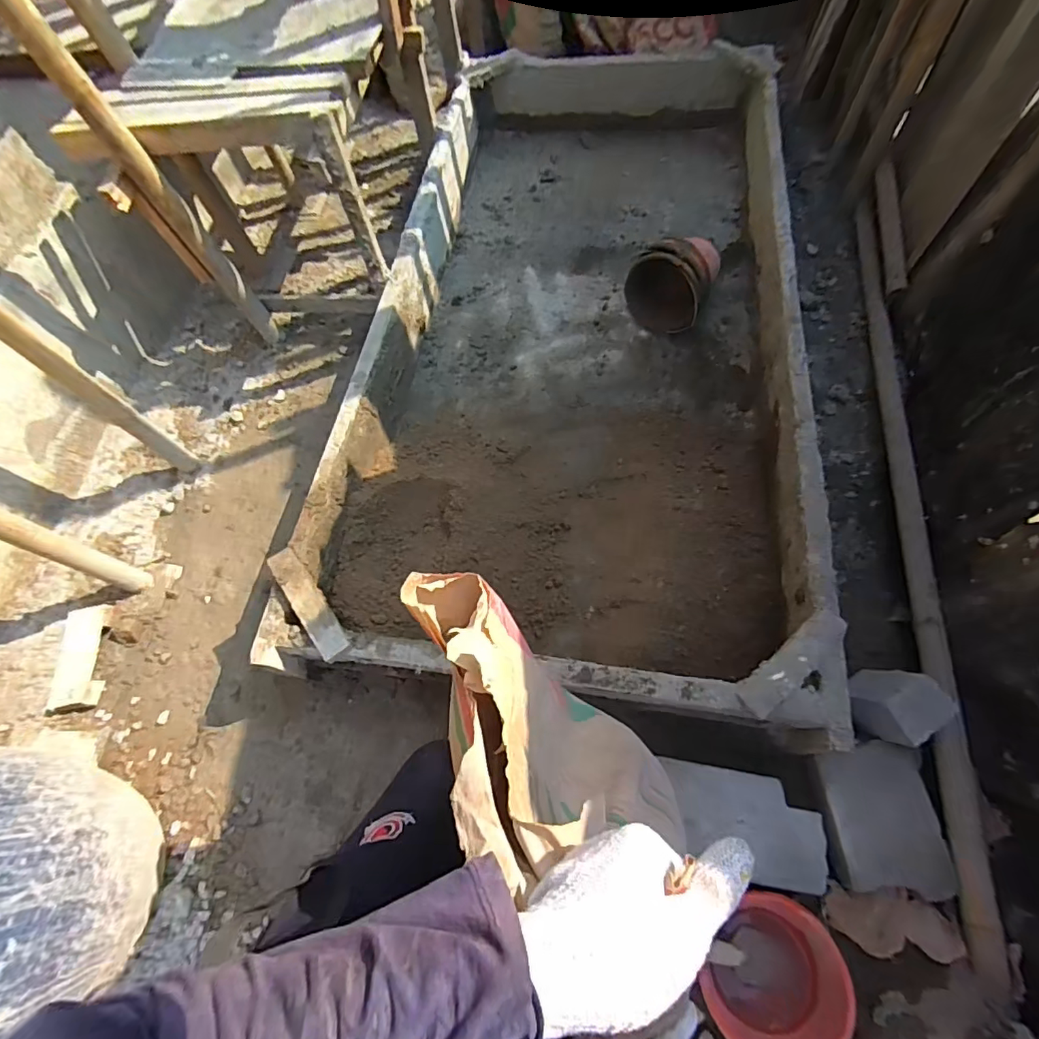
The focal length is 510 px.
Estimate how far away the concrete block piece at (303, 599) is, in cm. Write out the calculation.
Opposite edges: (278, 552), (341, 654)
Real size ≈ 25.4 cm
Size in pixels = √((341 − 278)² + (654 − 552)²) = 120 px
Distance = focal length × real size ÷ size in pixels = 510 × 25.4 ÷ 120 = 108.0 cm
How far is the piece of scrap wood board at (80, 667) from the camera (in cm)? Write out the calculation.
Opposite edges: (94, 606), (71, 712)
Real size ≈ 28.7 cm
Size in pixels = √((94 − 71)² + (712 − 606)²) = 108 px
Distance = focal length × real size ÷ size in pixels = 510 × 28.7 ÷ 108 = 135.5 cm
